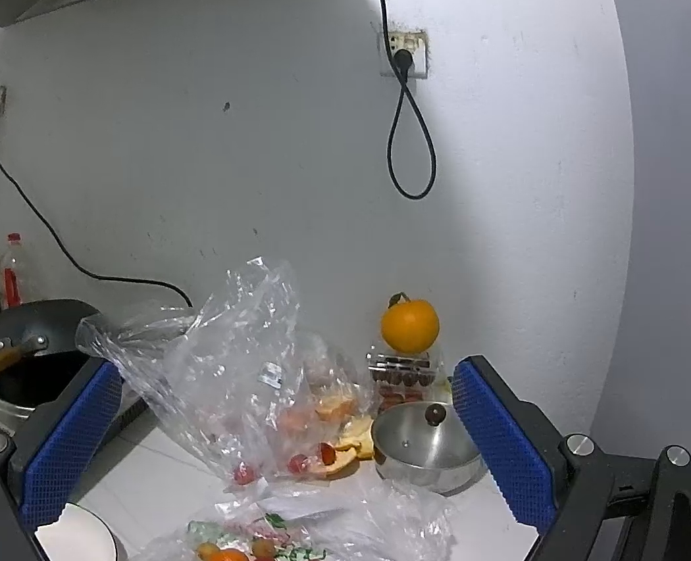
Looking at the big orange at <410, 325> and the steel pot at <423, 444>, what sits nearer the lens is the steel pot.
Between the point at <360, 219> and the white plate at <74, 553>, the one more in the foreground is the white plate at <74, 553>.
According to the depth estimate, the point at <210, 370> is 0.48m from the camera.
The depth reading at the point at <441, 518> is 0.34m.
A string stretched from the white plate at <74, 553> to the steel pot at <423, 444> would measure 0.45m.
